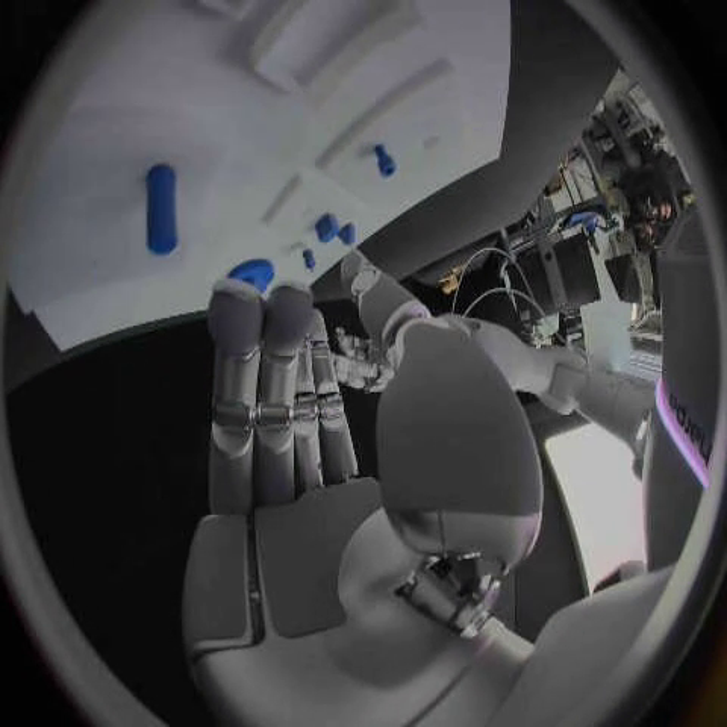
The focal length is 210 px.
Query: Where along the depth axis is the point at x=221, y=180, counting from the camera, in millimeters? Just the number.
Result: 96
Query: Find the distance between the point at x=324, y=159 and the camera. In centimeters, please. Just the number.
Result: 12.3
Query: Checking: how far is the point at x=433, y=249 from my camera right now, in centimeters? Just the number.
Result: 48.0
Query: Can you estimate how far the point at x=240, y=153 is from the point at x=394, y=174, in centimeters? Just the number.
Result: 13.9
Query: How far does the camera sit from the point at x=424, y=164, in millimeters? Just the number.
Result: 158
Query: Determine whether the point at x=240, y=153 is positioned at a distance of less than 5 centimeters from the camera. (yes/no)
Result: no
